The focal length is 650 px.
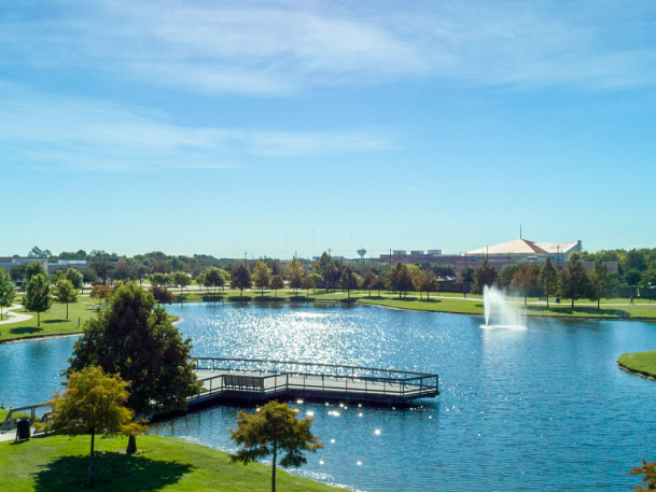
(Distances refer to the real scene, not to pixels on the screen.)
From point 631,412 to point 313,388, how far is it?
913 inches

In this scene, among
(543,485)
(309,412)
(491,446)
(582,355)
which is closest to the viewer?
(543,485)

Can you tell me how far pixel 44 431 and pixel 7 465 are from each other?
6.48 meters

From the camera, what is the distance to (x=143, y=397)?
106 ft

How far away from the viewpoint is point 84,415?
2445 centimetres

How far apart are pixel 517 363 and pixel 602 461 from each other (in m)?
31.5

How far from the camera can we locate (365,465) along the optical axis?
33863 mm

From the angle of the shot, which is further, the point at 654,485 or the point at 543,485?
the point at 543,485

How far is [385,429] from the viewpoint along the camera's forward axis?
4183 centimetres

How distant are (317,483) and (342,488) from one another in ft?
5.27

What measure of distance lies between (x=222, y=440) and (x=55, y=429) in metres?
15.1

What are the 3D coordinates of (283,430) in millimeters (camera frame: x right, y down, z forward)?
(-1446, 6089, 21333)

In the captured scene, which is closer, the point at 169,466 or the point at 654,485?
the point at 654,485

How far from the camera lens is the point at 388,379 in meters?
52.5

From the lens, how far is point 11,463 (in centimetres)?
2648

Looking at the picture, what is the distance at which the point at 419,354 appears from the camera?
2852 inches

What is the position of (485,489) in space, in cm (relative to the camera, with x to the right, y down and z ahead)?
(732, 1137, 2993)

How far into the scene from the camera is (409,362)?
6724cm

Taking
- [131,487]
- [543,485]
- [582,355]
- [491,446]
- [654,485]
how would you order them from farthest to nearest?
[582,355]
[491,446]
[543,485]
[131,487]
[654,485]

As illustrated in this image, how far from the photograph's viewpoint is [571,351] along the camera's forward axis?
7306 cm

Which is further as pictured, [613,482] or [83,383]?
[613,482]

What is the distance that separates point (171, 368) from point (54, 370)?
32.1 meters

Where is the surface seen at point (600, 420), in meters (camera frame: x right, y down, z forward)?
(17.88, 11.50, 42.15)
